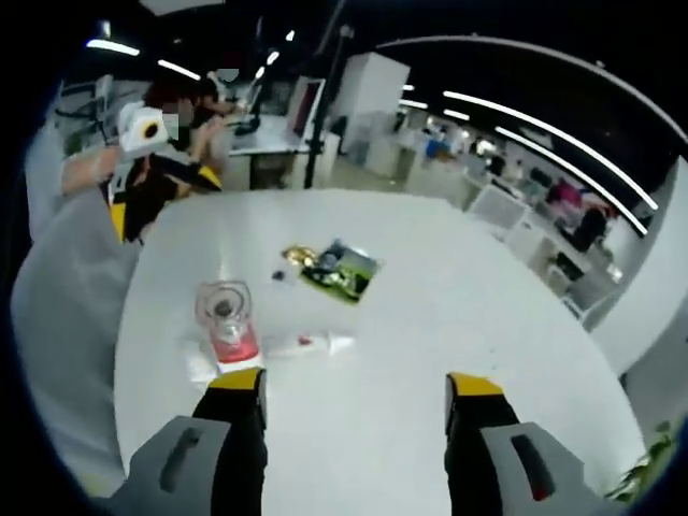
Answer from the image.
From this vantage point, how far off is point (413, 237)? It's 24.9 in away.
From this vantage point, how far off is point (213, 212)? It's 19.6 in away.
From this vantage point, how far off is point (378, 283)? It's 17.2 in away.
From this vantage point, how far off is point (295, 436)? It's 7.8 in away.
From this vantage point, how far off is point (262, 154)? It's 24.0 in away.
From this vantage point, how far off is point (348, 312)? It's 14.3 in away.
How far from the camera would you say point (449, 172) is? About 94.3 in.
